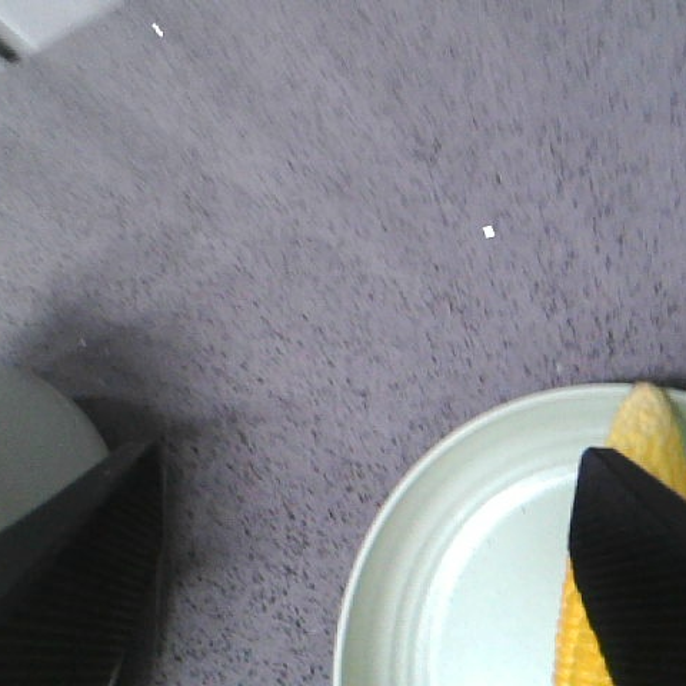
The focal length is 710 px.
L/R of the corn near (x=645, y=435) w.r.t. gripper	Right
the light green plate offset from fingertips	Right by 3.2 centimetres / down by 11.5 centimetres / forward by 11.3 centimetres
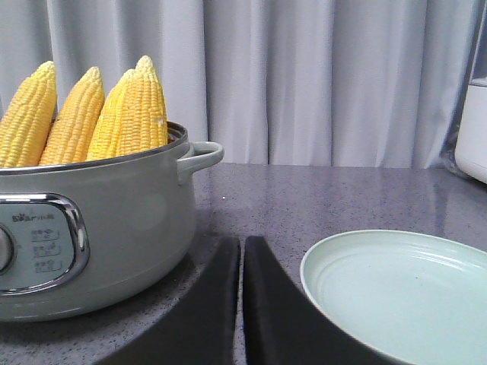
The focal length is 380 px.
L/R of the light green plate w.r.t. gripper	Right
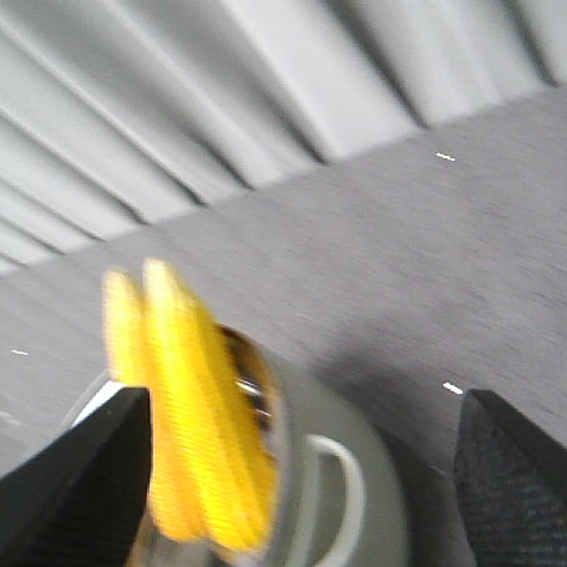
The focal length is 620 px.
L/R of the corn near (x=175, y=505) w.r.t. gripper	Left
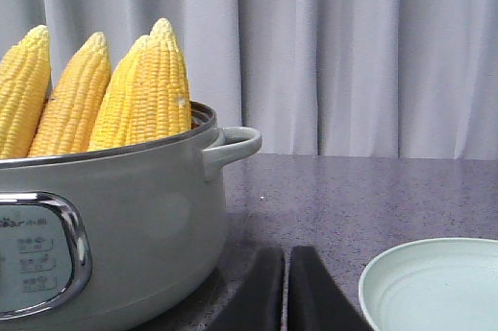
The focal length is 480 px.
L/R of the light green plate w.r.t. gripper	Right
